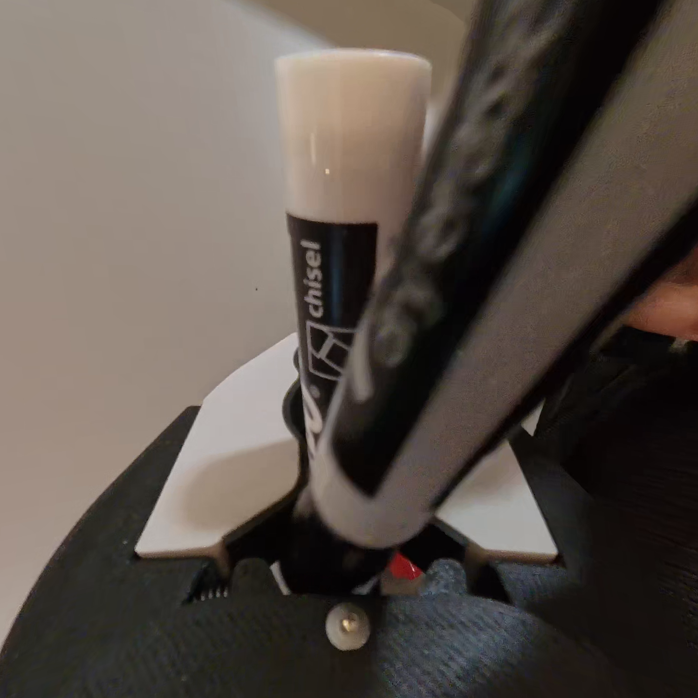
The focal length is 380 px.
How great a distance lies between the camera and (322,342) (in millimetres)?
55

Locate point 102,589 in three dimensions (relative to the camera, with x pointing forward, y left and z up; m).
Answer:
(0.056, 0.038, -0.037)

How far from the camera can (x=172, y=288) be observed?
0.586 feet

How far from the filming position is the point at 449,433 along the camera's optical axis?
1.66 inches

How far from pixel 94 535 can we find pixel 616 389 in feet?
1.099

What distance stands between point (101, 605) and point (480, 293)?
68 millimetres

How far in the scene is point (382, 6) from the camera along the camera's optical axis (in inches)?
9.37

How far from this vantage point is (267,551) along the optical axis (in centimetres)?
6.9

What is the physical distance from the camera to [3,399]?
0.508ft

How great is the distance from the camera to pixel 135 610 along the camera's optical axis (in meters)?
0.053

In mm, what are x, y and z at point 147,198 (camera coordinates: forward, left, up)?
(184, 95, 70)

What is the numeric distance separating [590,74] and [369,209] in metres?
0.023

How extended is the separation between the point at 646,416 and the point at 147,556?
0.315 metres

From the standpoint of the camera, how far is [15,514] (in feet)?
0.485

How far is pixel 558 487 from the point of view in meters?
0.072

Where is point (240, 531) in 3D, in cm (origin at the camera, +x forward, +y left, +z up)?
(6.4, 1.9, -3.2)

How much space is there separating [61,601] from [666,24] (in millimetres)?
93

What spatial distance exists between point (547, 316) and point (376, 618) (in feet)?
0.146
